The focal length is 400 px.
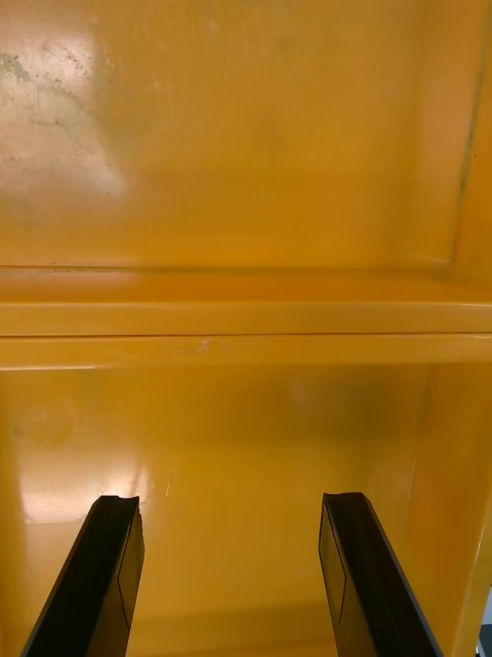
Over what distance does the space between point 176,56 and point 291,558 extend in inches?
13.30

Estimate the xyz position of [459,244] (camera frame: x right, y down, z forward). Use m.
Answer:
(0.136, -0.045, 0.244)

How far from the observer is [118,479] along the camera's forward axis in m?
0.268

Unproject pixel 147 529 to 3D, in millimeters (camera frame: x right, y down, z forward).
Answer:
(-63, 148, 281)

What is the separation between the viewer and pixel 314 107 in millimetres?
217

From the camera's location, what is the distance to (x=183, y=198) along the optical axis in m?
0.223

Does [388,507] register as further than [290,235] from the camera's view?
Yes

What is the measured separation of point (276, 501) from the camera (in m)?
0.286

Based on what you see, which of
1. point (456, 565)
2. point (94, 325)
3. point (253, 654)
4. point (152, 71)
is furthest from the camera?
point (253, 654)

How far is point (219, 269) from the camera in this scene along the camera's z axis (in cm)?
23.4

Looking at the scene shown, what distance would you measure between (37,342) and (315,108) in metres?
0.184

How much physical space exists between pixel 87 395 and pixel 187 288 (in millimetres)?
105

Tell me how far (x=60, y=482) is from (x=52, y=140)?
0.210 meters

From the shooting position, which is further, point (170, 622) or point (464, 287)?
point (170, 622)

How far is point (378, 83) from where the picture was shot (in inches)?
8.54

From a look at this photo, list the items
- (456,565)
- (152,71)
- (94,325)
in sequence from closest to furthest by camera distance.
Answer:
1. (94,325)
2. (152,71)
3. (456,565)

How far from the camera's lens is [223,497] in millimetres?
280

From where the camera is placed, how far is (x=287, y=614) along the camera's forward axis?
317mm

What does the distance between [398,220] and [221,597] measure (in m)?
0.301

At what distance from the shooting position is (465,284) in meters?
0.223

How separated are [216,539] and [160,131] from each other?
0.889 feet

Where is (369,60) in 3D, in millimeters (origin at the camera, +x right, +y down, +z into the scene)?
(71, -138, 213)
